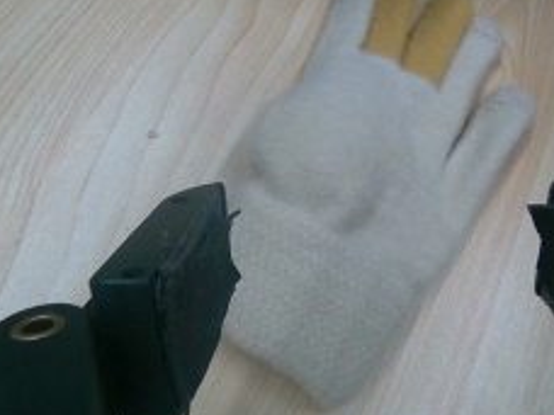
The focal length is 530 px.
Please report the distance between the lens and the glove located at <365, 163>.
Around 19.1 cm
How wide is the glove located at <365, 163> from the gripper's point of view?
Around 9.1 cm
